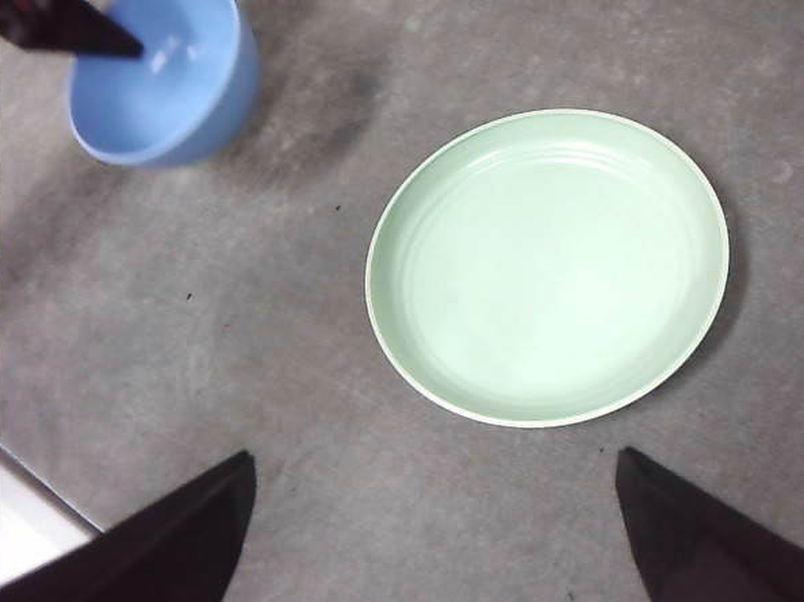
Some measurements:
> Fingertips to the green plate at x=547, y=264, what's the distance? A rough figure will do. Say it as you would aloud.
twenty-five centimetres
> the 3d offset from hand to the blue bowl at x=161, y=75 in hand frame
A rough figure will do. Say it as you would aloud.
twenty centimetres left / eight centimetres up / thirty-nine centimetres forward
